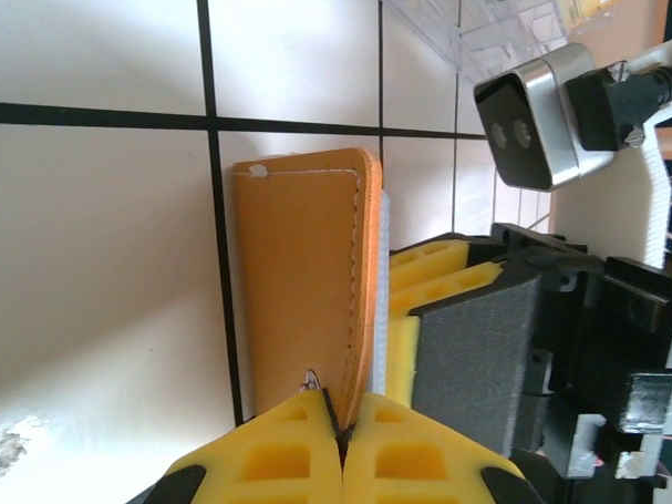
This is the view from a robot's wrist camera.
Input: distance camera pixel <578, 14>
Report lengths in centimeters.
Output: It's roughly 30.0 centimeters from the lens.
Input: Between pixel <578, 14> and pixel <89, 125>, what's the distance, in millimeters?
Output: Looks like 329 millimeters.
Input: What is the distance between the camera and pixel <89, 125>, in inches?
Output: 3.9 inches or so.
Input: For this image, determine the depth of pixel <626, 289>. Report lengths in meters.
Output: Around 0.124 meters.
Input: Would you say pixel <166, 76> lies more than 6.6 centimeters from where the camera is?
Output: Yep
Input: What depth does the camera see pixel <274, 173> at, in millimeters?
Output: It's roughly 110 millimeters from the lens.
